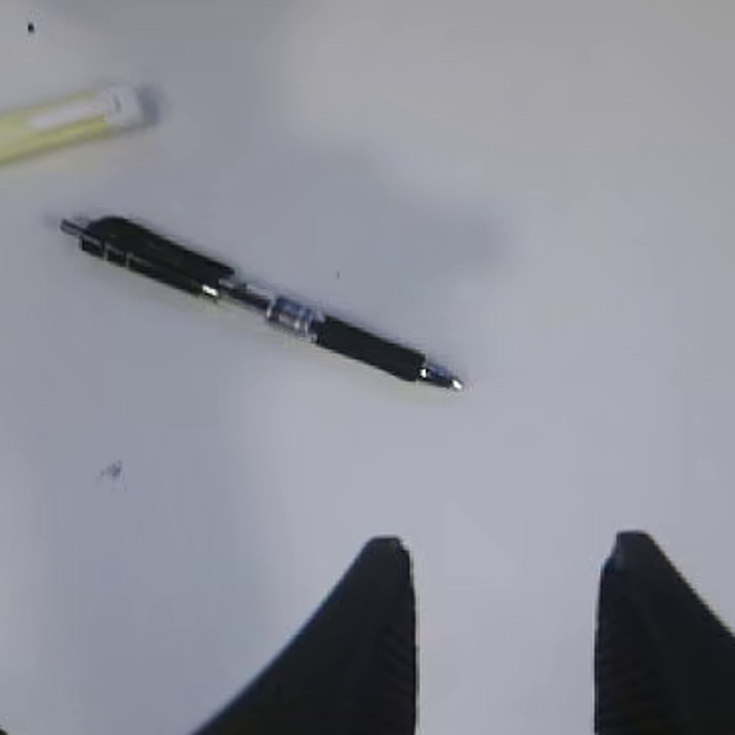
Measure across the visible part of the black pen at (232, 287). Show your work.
Physical span ≈ 14.6 cm
Endpoints: (69, 220), (460, 383)
Apparent span = sqrt((460 - 69)^2 + (383 - 220)^2) = 424 px
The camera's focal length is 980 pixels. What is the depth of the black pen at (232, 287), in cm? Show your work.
Distance = focal length * physical span / apparent span = 980 * 14.6 / 424 = 33.7 cm
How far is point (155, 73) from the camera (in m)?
0.352
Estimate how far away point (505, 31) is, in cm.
37.5
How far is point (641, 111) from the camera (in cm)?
38.1
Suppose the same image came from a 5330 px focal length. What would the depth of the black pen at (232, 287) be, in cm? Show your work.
Distance = focal length * physical span / apparent span = 5330 * 14.6 / 424 = 183.5 cm
